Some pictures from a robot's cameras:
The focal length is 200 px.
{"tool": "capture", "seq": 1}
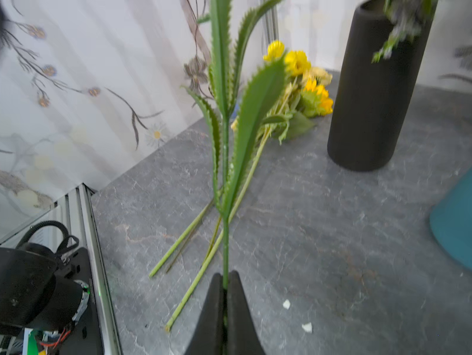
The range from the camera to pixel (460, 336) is 8.6 inches.
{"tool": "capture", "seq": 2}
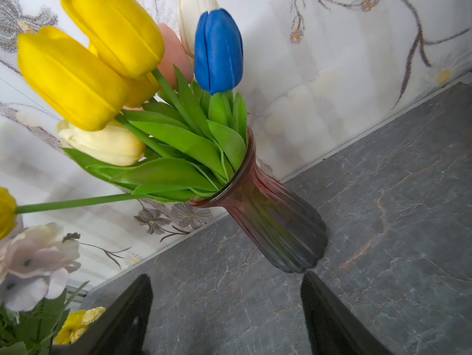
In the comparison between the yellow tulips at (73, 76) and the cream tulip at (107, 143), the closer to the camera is the yellow tulips.
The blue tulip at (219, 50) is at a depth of 4.7 inches.
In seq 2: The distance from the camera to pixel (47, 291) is 5.4 inches.
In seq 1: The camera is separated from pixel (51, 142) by 17.8 inches.
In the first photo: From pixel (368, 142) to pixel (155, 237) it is 15.0 inches.
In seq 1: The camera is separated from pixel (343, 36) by 20.7 inches.
